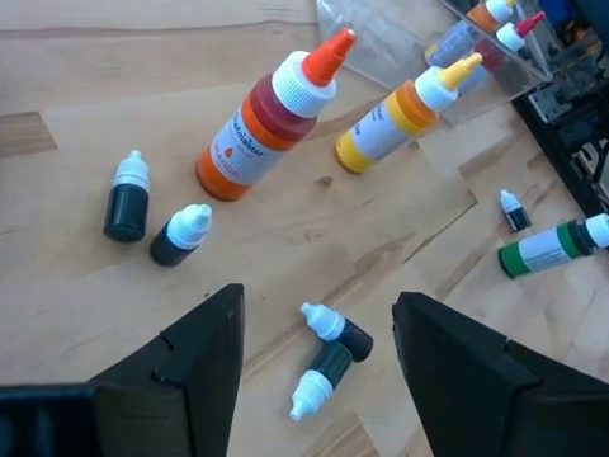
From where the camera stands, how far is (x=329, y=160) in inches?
12.72

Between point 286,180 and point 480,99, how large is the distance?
274 mm

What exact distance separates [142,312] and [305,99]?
0.414ft

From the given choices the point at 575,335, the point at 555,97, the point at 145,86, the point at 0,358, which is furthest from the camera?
the point at 555,97

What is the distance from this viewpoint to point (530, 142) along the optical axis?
625 mm

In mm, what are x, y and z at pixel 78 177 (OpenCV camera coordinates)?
(-114, -26, 201)

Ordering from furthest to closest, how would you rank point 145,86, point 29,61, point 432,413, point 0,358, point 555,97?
1. point 555,97
2. point 145,86
3. point 29,61
4. point 0,358
5. point 432,413

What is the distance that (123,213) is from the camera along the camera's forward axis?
190mm

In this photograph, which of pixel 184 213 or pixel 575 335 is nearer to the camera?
pixel 184 213

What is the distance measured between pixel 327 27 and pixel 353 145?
0.454 feet

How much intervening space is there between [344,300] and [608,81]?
1.754 feet

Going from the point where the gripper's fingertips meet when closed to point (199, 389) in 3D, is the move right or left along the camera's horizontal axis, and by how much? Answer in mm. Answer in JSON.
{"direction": "left", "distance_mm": 22}

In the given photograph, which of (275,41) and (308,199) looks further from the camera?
(275,41)

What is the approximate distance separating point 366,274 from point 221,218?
0.376 ft

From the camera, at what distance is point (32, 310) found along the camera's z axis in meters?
0.17

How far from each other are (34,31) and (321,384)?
249mm

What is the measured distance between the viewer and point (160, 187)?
0.23 meters

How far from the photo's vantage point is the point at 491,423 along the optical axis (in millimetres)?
67

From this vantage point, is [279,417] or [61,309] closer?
[61,309]

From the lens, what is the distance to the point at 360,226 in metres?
0.32

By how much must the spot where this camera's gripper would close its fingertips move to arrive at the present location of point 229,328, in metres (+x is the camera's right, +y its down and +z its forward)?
(-0.020, -0.001, -0.030)

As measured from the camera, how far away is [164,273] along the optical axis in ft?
0.69

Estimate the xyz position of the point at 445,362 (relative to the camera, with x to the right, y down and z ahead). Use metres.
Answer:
(0.027, 0.026, 0.080)

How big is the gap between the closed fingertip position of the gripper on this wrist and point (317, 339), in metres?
0.15

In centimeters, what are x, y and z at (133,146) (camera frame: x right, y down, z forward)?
(-9.6, -4.6, 22.7)

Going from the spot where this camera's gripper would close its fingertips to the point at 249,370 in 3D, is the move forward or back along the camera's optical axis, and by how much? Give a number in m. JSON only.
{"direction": "forward", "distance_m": 0.106}

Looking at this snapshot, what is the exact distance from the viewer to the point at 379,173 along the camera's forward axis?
14.09 inches
